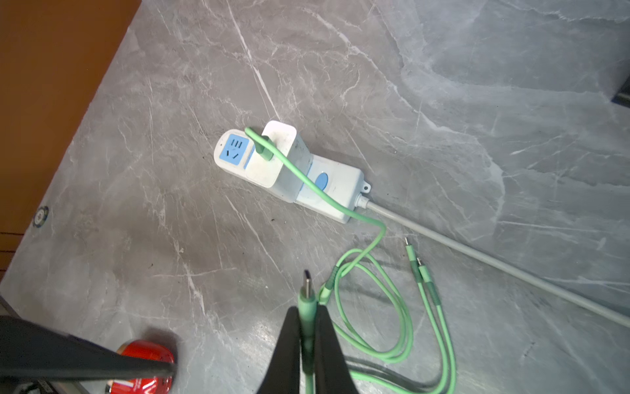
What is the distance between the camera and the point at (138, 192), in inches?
Its depth is about 13.9 inches.

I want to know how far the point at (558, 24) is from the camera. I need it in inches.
Depth: 8.7 inches.

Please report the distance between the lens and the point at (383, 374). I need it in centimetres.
About 19.3 centimetres.

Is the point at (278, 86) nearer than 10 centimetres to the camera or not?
nope

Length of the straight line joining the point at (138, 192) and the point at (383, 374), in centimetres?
My estimate is 40.2 centimetres.

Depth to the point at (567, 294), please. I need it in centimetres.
About 16.5 centimetres.

